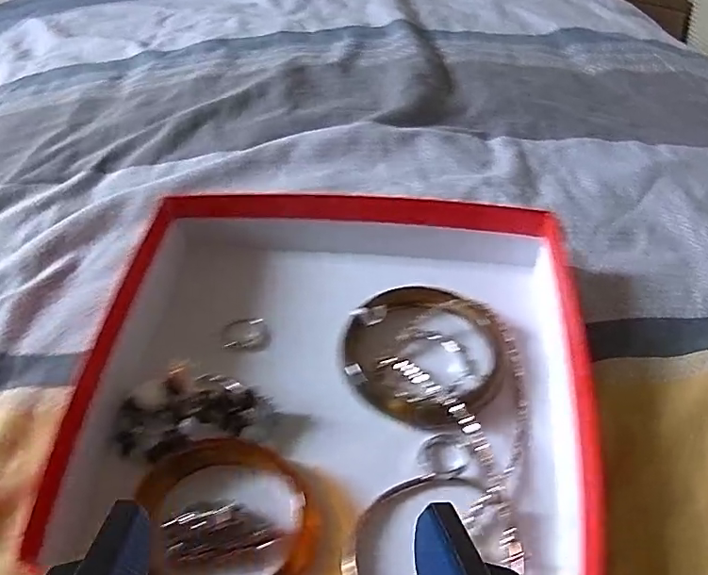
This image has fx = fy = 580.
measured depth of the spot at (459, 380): 0.26 meters
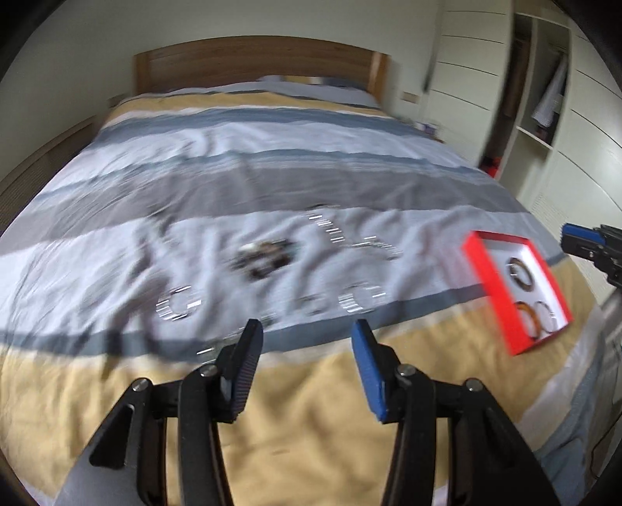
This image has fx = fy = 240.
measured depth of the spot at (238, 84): 1.06 meters
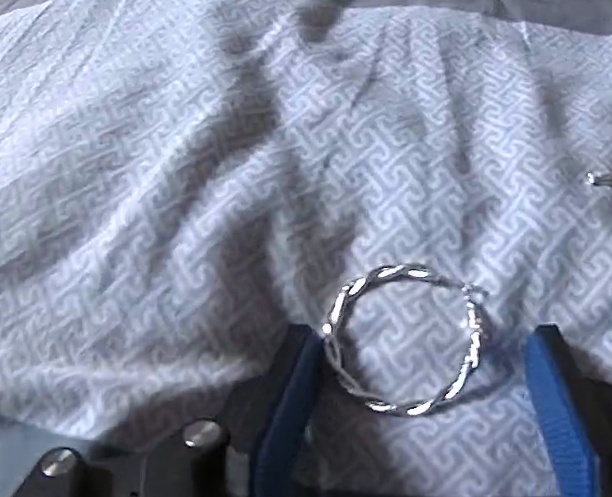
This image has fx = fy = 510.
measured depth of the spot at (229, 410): 0.09 meters
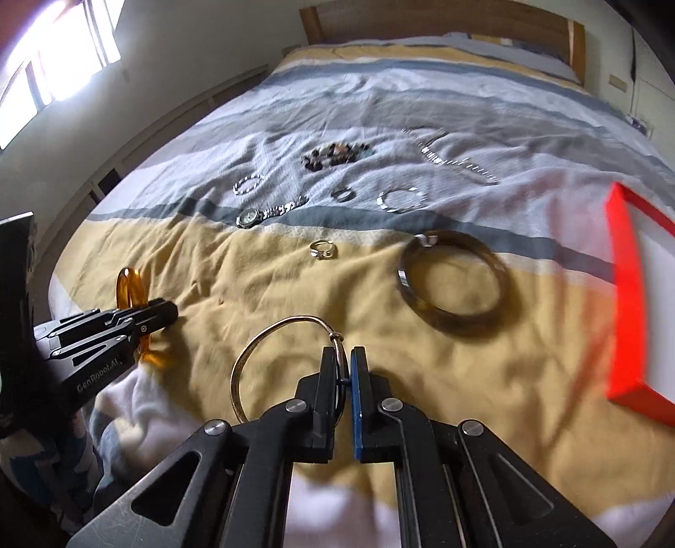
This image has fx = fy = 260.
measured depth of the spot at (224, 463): 0.05 meters
